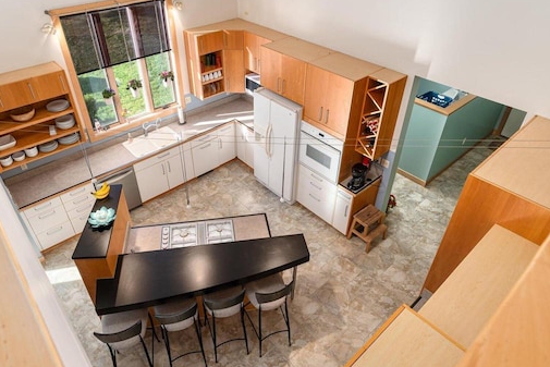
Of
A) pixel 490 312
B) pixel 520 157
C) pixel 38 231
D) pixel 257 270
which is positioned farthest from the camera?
pixel 38 231

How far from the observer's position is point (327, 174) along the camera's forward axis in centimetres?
505

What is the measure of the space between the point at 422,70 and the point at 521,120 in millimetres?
4300

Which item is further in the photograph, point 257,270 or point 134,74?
point 134,74

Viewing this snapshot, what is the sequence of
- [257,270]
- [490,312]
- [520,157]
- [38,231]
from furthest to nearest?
[38,231] > [257,270] > [520,157] > [490,312]

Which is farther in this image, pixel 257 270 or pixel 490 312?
pixel 257 270

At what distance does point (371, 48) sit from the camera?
4.39m

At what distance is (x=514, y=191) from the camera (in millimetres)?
2852

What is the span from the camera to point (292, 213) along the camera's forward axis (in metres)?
5.70

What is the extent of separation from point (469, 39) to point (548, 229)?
1912 mm

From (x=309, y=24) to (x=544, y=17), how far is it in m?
2.65

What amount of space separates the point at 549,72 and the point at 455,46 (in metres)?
0.83

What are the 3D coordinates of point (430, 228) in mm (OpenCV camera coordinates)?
(2262, 642, 5536)

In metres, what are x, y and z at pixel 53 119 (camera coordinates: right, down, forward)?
(-2.94, -0.85, 4.70)

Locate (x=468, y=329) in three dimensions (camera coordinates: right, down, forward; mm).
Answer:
(1219, 917, 2441)

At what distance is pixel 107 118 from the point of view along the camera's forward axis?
17.4 feet

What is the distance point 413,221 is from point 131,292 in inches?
160

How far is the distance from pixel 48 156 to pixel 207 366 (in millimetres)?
3389

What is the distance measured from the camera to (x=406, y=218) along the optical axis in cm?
568

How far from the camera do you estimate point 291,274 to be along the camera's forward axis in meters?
4.82

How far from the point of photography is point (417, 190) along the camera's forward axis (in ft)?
20.4

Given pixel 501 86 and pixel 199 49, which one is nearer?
pixel 501 86

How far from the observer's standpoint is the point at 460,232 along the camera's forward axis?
329cm
